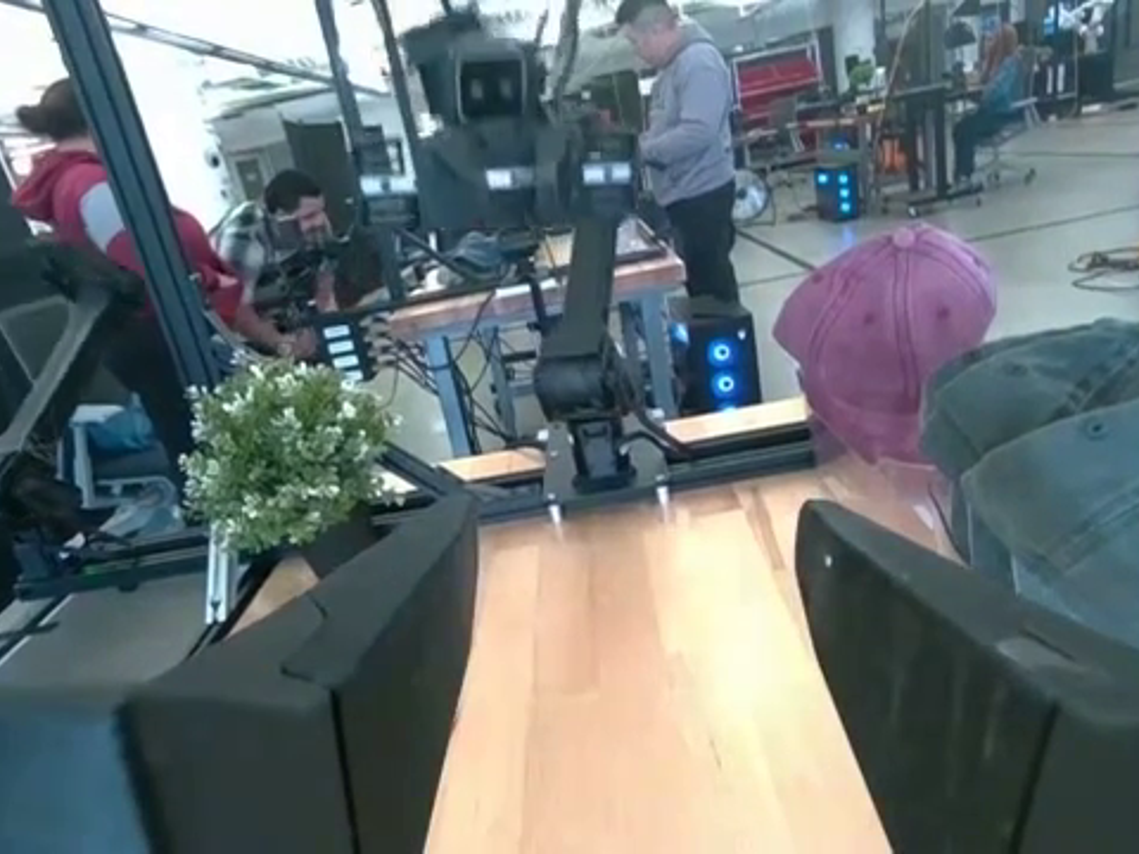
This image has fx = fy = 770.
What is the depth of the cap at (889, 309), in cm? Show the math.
Real span ~ 18.3 cm
Edges: (827, 427), (933, 228)
Span in the image = sqrt((933 - 827)**2 + (427 - 228)**2) = 225 px
Distance from the camera = focal length * real span / span in the image = 770 * 18.3 / 225 = 62.6 cm
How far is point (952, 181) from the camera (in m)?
4.94
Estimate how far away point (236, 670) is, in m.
0.06
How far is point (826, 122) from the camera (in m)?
4.84
